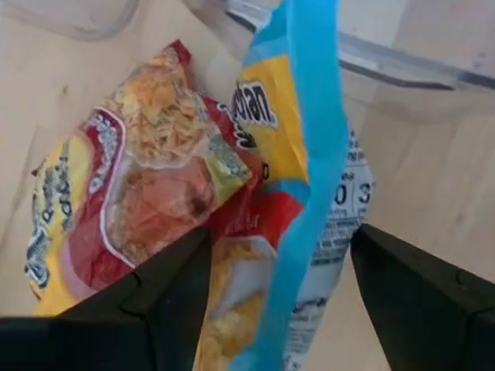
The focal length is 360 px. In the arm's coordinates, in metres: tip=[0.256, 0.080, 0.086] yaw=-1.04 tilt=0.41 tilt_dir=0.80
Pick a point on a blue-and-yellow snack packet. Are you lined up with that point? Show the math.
Blue-and-yellow snack packet: at (293, 136)
Spot straight below the gripper: (279, 236)
Gap right in the image ≈ 0.005 m
Gap up in the image ≈ 0.027 m
Image right, in the arm's axes = (cos(yaw), sin(yaw)) = (cos(-1.04), sin(-1.04)) = (0.506, -0.862)
Image up, in the arm's axes = (-sin(yaw), cos(yaw)) = (0.862, 0.506)
Move = gap right · image right + gap up · image up = 0.005 · (0.506, -0.862) + 0.027 · (0.862, 0.506) = (0.026, 0.009) m
Target = tip + move = (0.256, 0.080) + (0.026, 0.009) = (0.282, 0.089) m
Length of the move = √(0.026² + 0.009²) = 0.028 m
Lined up (within 0.02 m)? 0.028 ≥ 0.02, so no
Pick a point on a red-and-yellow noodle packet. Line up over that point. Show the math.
Red-and-yellow noodle packet: at (131, 202)
Spot straight below the gripper: (279, 236)
Gap right in the image ≈ -0.049 m
Gap up in the image ≈ 0.010 m
Image right, in the arm's axes = (cos(yaw), sin(yaw)) = (cos(-1.04), sin(-1.04)) = (0.506, -0.862)
Image up, in the arm's axes = (-sin(yaw), cos(yaw)) = (0.862, 0.506)
Move = gap right · image right + gap up · image up = -0.049 · (0.506, -0.862) + 0.010 · (0.862, 0.506) = (-0.016, 0.047) m
Target = tip + move = (0.256, 0.080) + (-0.016, 0.047) = (0.240, 0.127) m
Length of the move = √((-0.016)² + 0.047²) = 0.050 m
Already lined up (within 0.02 m)? 0.050 ≥ 0.02, so no
